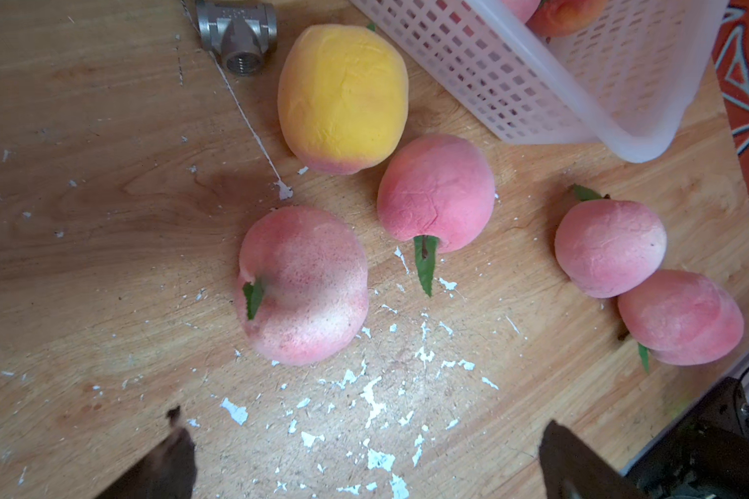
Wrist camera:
left or right: which way must the pale perforated basket @ [607, 84] shift to be centred horizontally in the frame?
Answer:
left
Could the fingertips reach the pink-red round toy peach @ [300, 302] by traveling at most 0.04 metres in a straight line?
Answer:
no
Relative to the pink-red round toy peach, is the pale perforated basket @ [607, 84] farther from or closer to the camera?
Answer:
farther
For moving the pale perforated basket @ [607, 84] to the pink-red round toy peach, state the direction in the image: up or down.
Answer:
down
